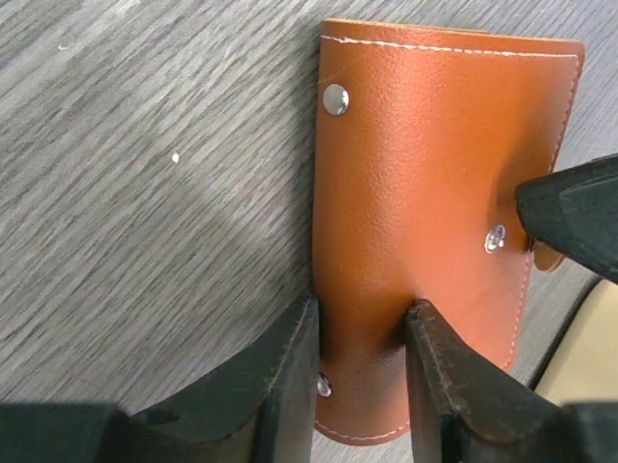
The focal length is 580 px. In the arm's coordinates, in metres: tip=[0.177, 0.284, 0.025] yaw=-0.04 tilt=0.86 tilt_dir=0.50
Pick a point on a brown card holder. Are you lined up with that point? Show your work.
Brown card holder: pixel (446, 100)
Where the gripper would land, going straight down: (358, 310)
Error right in the picture ≈ 0.014 m
Error up in the picture ≈ 0.054 m
Picture right, in the arm's axes = (cos(yaw), sin(yaw)) = (cos(-0.04), sin(-0.04)) = (0.999, -0.040)
Picture up, in the arm's axes = (-sin(yaw), cos(yaw)) = (0.040, 0.999)
Move = error right * picture right + error up * picture up = 0.014 * (0.999, -0.040) + 0.054 * (0.040, 0.999) = (0.016, 0.053) m
New position = tip + move = (0.177, 0.284) + (0.016, 0.053) = (0.193, 0.337) m
Length of the move = sqrt(0.016^2 + 0.053^2) = 0.055 m
Lined up (within 0.02 m)? 0.055 >= 0.02, so no
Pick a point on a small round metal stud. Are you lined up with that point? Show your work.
Small round metal stud: pixel (337, 99)
Where the gripper would land, going straight down: (358, 310)
Error right in the picture ≈ -0.004 m
Error up in the picture ≈ 0.055 m
Picture right, in the arm's axes = (cos(yaw), sin(yaw)) = (cos(-0.04), sin(-0.04)) = (0.999, -0.040)
Picture up, in the arm's axes = (-sin(yaw), cos(yaw)) = (0.040, 0.999)
Move = error right * picture right + error up * picture up = -0.004 * (0.999, -0.040) + 0.055 * (0.040, 0.999) = (-0.002, 0.055) m
New position = tip + move = (0.177, 0.284) + (-0.002, 0.055) = (0.175, 0.339) m
Length of the move = sqrt((-0.002)^2 + 0.055^2) = 0.055 m
Lined up (within 0.02 m)? 0.055 >= 0.02, so no
